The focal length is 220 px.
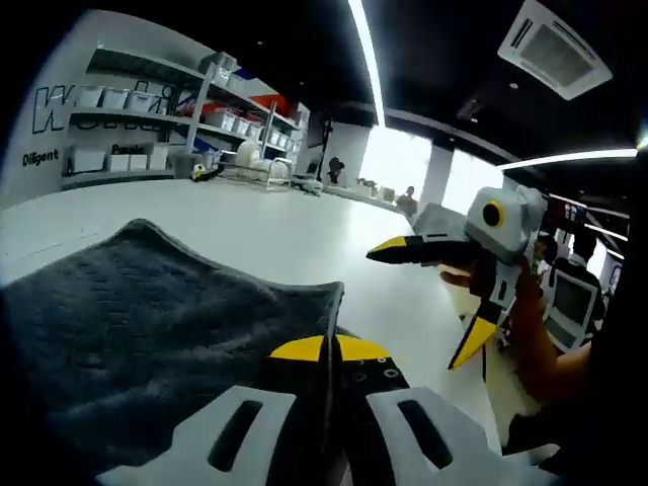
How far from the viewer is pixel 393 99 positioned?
3.91m

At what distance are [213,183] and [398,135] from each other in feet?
17.72

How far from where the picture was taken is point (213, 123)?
2201 mm

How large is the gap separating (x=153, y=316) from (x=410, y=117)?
17.957 ft

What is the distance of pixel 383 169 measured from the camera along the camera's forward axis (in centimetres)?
533.5

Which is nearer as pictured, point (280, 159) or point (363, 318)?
point (363, 318)

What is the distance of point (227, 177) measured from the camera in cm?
111.1

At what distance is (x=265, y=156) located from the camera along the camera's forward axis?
3794 mm

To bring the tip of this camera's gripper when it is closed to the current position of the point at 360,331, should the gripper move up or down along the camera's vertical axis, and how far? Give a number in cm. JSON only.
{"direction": "down", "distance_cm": 4.0}

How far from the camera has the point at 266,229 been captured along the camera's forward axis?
447 mm

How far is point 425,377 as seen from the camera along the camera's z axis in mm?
149

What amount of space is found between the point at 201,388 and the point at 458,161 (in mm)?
6121

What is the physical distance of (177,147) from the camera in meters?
1.89

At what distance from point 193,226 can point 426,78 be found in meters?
4.07

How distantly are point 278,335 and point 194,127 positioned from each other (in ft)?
8.08

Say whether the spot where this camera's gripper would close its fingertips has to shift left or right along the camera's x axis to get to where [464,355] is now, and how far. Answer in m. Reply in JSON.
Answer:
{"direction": "right", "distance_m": 0.102}

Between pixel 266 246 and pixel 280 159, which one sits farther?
pixel 280 159

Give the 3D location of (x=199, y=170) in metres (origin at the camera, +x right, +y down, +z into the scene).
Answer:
(-0.669, -0.373, 0.934)

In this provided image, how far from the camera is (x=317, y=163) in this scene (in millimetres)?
2069

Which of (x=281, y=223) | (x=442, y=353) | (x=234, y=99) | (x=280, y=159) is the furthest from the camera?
(x=234, y=99)

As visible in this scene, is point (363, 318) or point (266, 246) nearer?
point (363, 318)

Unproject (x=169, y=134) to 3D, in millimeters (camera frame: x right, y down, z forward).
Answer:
(-1993, -1357, 1893)

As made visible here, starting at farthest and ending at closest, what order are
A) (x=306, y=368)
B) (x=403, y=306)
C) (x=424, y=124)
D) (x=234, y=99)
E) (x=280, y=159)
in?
(x=424, y=124)
(x=234, y=99)
(x=280, y=159)
(x=403, y=306)
(x=306, y=368)

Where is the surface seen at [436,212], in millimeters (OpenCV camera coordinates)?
(539, -148, 961)

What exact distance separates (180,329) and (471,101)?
450.1cm

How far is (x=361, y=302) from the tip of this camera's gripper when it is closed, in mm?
143

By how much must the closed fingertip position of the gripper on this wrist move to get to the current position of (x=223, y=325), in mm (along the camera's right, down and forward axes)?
(-78, 14, 19)
